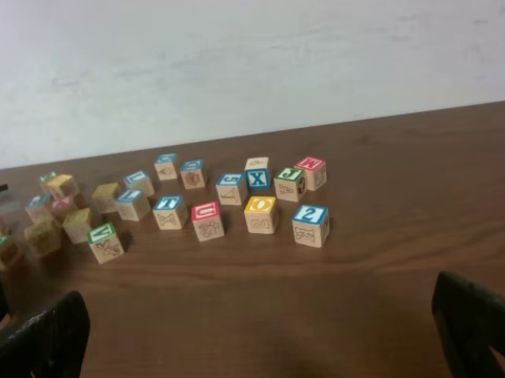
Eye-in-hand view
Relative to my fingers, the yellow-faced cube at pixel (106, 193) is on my left.
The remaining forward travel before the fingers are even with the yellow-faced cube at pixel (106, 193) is 34.7 centimeters.
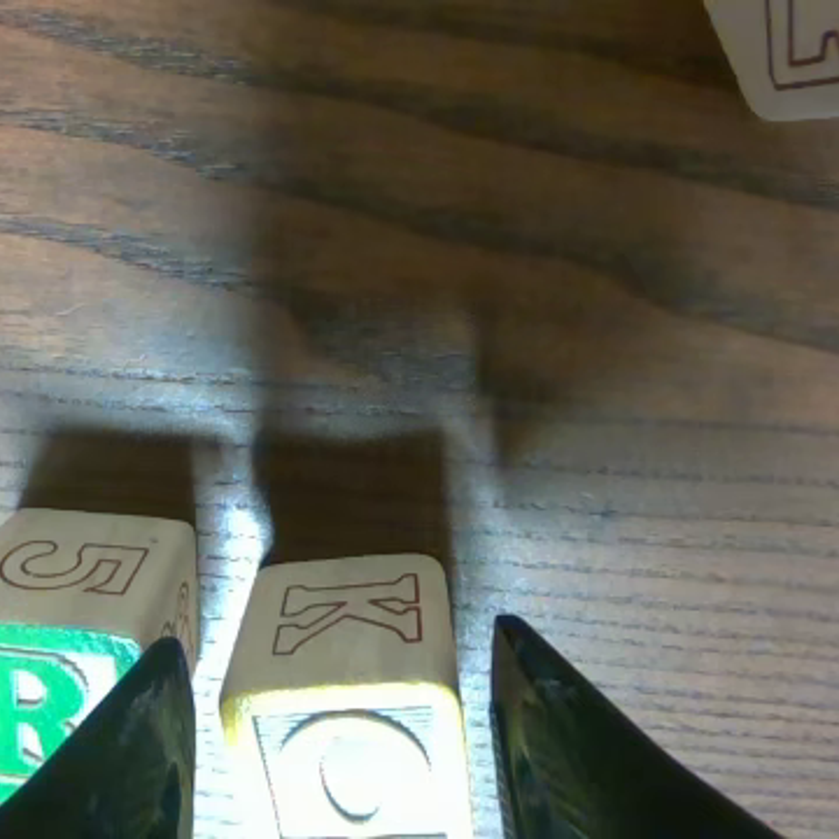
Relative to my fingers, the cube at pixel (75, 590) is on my left.
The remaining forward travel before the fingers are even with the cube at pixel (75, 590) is 0.9 centimeters.
